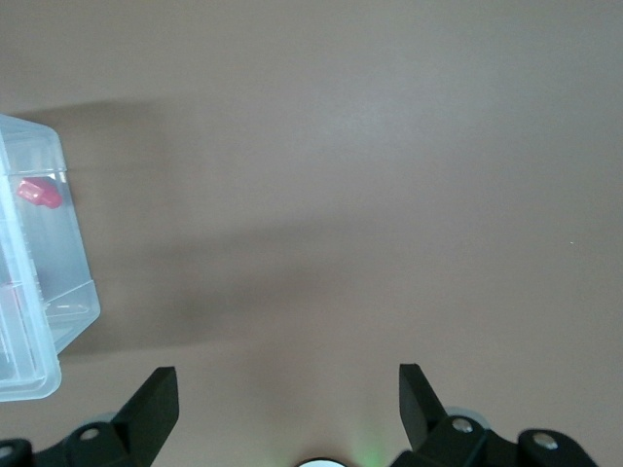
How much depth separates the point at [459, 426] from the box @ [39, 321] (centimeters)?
36.1
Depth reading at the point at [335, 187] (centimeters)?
60.5
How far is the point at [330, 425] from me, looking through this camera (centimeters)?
68.7
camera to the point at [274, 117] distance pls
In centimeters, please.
58.8
